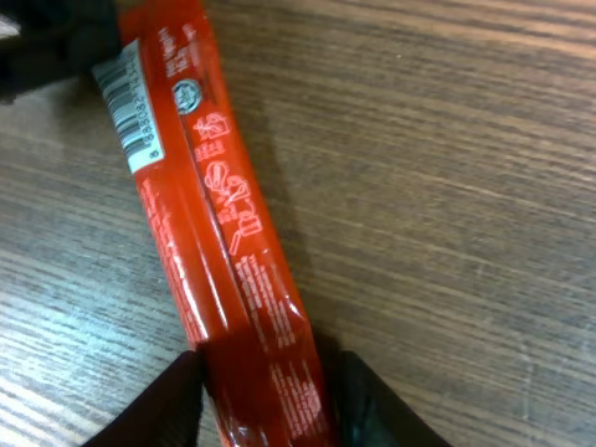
In this wrist-cam shot, is the red packet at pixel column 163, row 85 right of the fingers? Answer: no
in gripper frame, up/down to the red packet? Answer: 6.1 cm up
From this vantage point, how far off is the red packet? Answer: 9.2 cm
